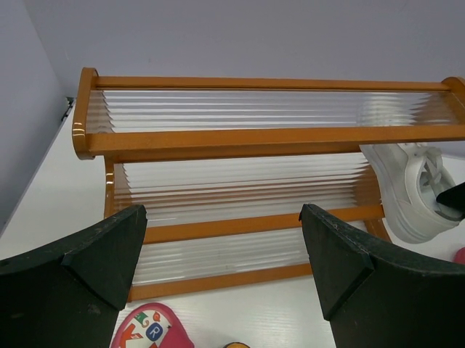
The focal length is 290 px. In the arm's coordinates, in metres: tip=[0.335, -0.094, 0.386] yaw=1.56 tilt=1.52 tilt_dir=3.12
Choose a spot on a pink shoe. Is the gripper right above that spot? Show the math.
Pink shoe: pixel (152, 326)
Spot straight below the gripper: (191, 326)
Error right in the picture ≈ -0.057 m
Error up in the picture ≈ -0.007 m
Picture right, in the arm's axes = (cos(yaw), sin(yaw)) = (cos(1.56), sin(1.56)) = (0.011, 1.000)
Picture up, in the arm's axes = (-sin(yaw), cos(yaw)) = (-1.000, 0.011)
Move = error right × picture right + error up × picture up = -0.057 × (0.011, 1.000) + (-0.007) × (-1.000, 0.011) = (0.006, -0.057) m
Goal = tip + move = (0.335, -0.094) + (0.006, -0.057) = (0.341, -0.151) m
Length of the move = √(0.006² + (-0.057)²) = 0.057 m
Lined up (within 0.02 m)? 0.057 ≥ 0.02, so no
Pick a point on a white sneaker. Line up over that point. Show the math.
White sneaker: pixel (412, 175)
Spot straight below the gripper: (191, 326)
Error right in the picture ≈ 0.269 m
Error up in the picture ≈ 0.150 m
Picture right, in the arm's axes = (cos(yaw), sin(yaw)) = (cos(1.56), sin(1.56)) = (0.011, 1.000)
Picture up, in the arm's axes = (-sin(yaw), cos(yaw)) = (-1.000, 0.011)
Move = error right × picture right + error up × picture up = 0.269 × (0.011, 1.000) + 0.150 × (-1.000, 0.011) = (-0.147, 0.271) m
Goal = tip + move = (0.335, -0.094) + (-0.147, 0.271) = (0.188, 0.177) m
Length of the move = √((-0.147)² + 0.271²) = 0.308 m
Lined up already (within 0.02 m)? 0.308 ≥ 0.02, so no
